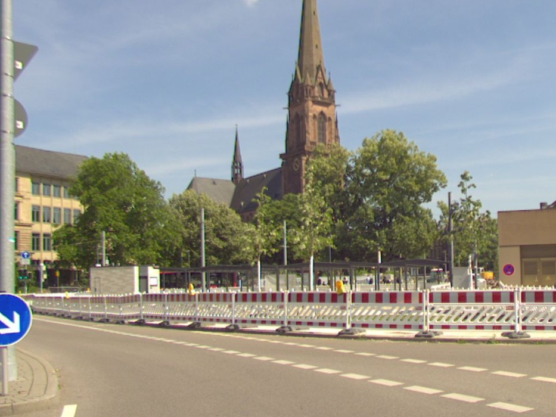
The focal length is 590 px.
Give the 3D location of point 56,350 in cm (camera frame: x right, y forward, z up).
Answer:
(-451, 1315, -291)

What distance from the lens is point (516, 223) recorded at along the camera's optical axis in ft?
91.0

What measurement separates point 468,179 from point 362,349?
43.1 ft

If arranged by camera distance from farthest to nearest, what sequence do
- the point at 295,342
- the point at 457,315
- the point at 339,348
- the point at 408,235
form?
the point at 408,235
the point at 457,315
the point at 295,342
the point at 339,348

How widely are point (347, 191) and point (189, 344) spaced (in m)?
64.9

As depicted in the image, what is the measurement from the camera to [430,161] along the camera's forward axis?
253 feet

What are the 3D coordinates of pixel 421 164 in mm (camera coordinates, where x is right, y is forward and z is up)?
(17739, 71713, 5280)

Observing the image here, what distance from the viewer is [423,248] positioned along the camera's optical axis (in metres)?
75.9

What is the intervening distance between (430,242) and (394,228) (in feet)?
19.9

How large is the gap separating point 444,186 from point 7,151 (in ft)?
227

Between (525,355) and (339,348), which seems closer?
(525,355)

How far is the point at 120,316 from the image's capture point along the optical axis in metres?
24.8

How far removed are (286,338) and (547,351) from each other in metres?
6.94

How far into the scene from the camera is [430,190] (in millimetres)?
74561

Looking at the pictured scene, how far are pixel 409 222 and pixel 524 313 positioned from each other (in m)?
55.0

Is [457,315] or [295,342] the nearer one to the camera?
[295,342]

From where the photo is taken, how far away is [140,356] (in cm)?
1149

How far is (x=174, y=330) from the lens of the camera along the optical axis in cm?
1963

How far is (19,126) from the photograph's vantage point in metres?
9.08

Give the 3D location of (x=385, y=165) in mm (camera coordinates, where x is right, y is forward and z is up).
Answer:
(13692, 74148, 5307)

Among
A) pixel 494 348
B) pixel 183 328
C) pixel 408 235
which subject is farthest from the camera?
pixel 408 235

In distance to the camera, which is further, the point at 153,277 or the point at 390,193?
the point at 390,193

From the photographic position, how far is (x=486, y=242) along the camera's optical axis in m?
21.6
